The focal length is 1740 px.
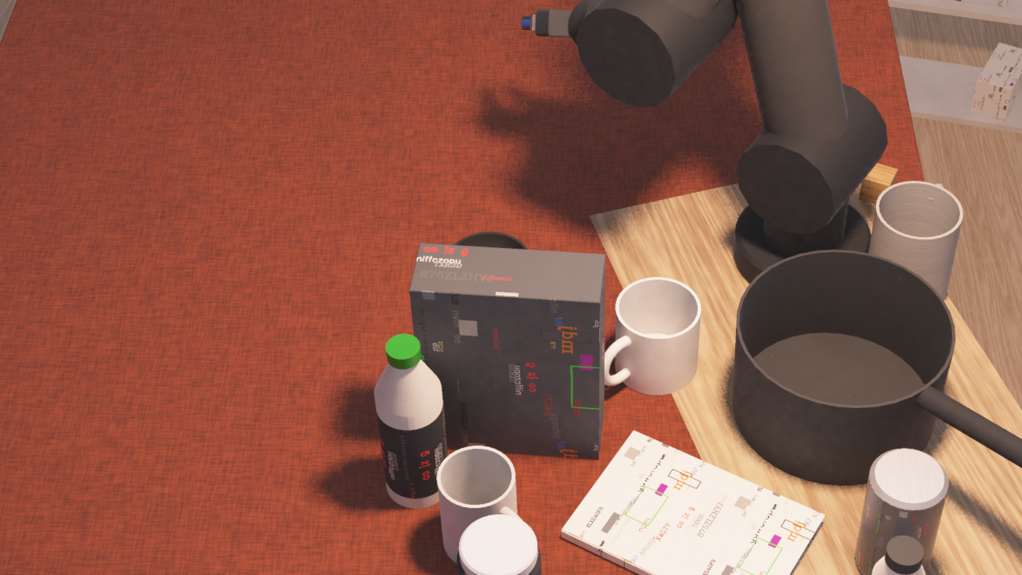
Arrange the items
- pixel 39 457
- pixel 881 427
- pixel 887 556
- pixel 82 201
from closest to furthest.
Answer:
1. pixel 887 556
2. pixel 881 427
3. pixel 39 457
4. pixel 82 201

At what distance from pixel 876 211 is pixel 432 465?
1.682ft

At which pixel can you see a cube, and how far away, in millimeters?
[877,182], 1869 millimeters

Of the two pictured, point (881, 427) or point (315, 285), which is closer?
point (881, 427)

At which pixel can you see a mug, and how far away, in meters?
(918,220), 1.785 meters

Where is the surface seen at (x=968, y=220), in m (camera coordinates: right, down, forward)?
(0.794, -0.117, 3.028)

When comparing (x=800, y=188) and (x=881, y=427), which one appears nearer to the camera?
(x=881, y=427)

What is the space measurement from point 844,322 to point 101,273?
77.9 centimetres

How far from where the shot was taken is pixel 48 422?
1.711 meters

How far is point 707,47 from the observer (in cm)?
162.1

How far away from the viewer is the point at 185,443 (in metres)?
1.686

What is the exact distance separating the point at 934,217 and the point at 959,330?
11.8 centimetres

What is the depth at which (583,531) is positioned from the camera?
1584 mm

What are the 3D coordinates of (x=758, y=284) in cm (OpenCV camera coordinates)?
(23.5, -0.2, 166.1)

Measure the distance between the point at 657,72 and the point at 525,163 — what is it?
385 millimetres

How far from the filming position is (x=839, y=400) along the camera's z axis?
169.2 centimetres

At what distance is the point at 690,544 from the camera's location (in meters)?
1.570

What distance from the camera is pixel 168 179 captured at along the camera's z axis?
77.02 inches

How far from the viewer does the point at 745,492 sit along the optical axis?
1.609m
